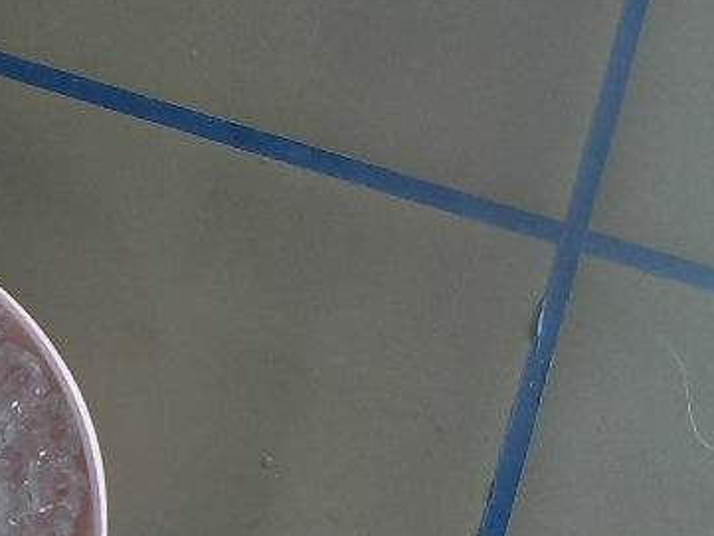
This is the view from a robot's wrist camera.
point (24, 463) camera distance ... 33cm.
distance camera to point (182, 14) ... 39cm.
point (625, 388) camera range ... 39cm.
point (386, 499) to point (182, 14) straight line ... 22cm.
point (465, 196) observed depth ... 39cm.
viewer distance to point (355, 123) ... 39cm.
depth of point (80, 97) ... 38cm.
